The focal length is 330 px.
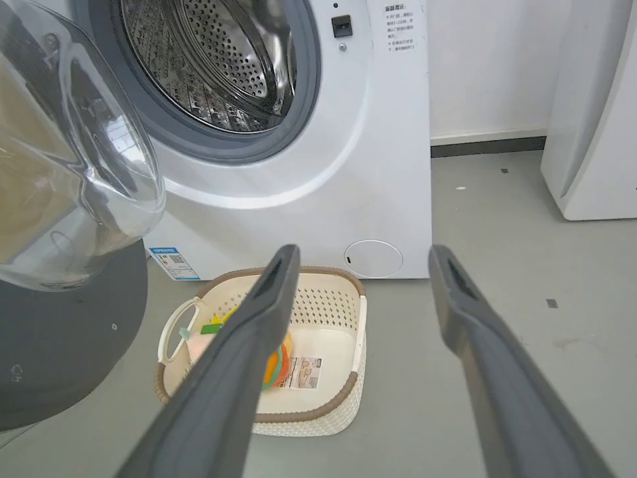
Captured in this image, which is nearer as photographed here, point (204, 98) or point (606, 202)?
point (606, 202)

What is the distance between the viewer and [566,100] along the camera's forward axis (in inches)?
23.60

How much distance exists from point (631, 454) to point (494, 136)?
2.579 ft

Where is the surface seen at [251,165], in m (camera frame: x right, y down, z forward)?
(-0.109, -0.122, 0.553)

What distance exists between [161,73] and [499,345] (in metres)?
0.703

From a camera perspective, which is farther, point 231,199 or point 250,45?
point 250,45

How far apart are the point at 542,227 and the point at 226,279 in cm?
68.1

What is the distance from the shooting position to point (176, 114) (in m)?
0.584

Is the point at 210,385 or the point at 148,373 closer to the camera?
the point at 210,385

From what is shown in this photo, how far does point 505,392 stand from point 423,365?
0.533m

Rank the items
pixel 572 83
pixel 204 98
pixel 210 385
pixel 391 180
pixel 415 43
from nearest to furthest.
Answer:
pixel 210 385 < pixel 415 43 < pixel 391 180 < pixel 572 83 < pixel 204 98

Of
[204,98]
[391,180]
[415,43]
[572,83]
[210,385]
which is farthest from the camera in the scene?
[204,98]

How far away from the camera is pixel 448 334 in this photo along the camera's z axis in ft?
0.286

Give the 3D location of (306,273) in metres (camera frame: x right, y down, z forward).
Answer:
(-0.020, 0.059, 0.563)

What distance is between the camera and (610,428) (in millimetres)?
397

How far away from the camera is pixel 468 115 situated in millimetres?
867

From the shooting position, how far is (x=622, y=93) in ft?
1.489

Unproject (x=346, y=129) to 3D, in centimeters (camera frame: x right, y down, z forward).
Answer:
(4.0, -15.8, 46.4)

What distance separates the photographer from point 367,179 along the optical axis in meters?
0.497

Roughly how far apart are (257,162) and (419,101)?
0.278 m

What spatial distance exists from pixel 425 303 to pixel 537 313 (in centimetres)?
20.1

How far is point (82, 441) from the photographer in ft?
2.010

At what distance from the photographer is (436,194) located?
2.797ft
